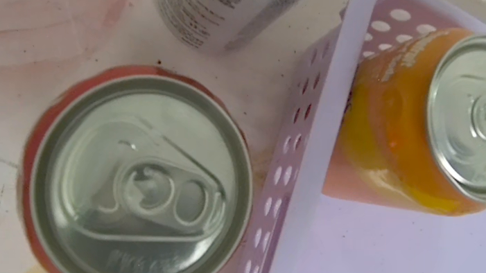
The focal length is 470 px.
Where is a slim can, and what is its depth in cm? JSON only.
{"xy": [133, 186], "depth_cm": 11.9}
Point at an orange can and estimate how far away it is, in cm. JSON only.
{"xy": [443, 143], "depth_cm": 15.4}
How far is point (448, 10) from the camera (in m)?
0.197
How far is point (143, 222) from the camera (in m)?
0.120
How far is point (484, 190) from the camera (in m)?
0.160
